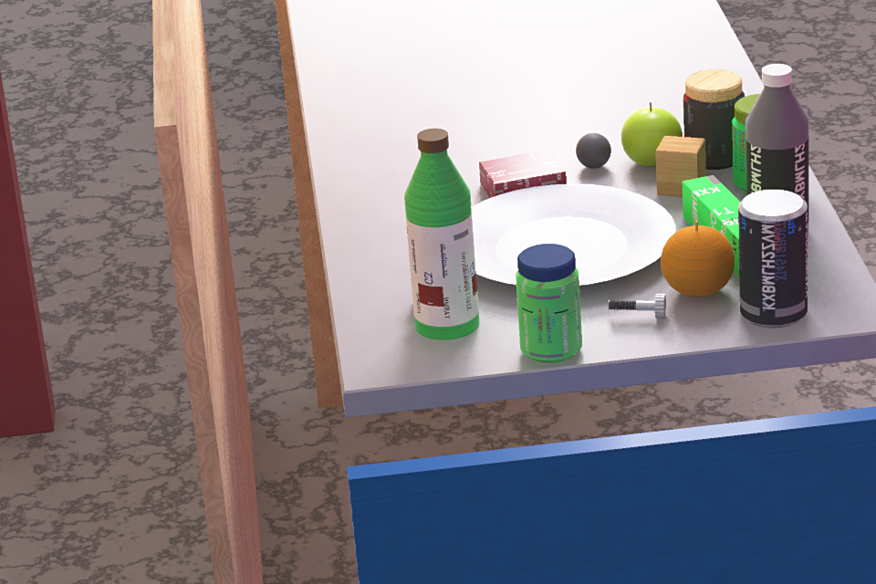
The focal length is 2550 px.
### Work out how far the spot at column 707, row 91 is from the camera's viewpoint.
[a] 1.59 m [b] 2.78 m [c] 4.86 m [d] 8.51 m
[b]

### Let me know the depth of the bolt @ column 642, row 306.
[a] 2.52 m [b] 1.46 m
[a]

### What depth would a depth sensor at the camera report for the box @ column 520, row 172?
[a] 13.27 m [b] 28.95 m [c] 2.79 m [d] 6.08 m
[c]

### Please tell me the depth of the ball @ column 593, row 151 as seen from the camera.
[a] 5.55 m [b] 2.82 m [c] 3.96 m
[b]

